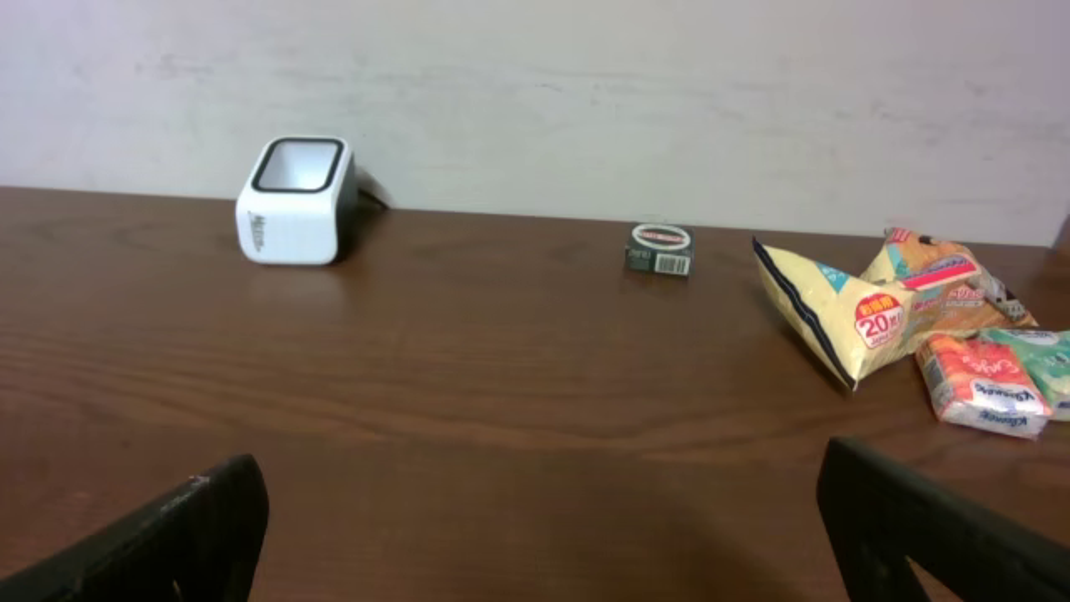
If you cut out the small dark green packet at <659, 249> and the small green square packet at <1042, 348> and pasted them in a row reversing their left-to-right order, which would be leftmost, the small dark green packet at <659, 249> or the small green square packet at <1042, 348>?
1. the small green square packet
2. the small dark green packet
1. the small green square packet
Moving sideways at a steady speed, the small green square packet at <1042, 348> would exit the picture quickest by heading which way, right or left?
1. right
2. left
1. right
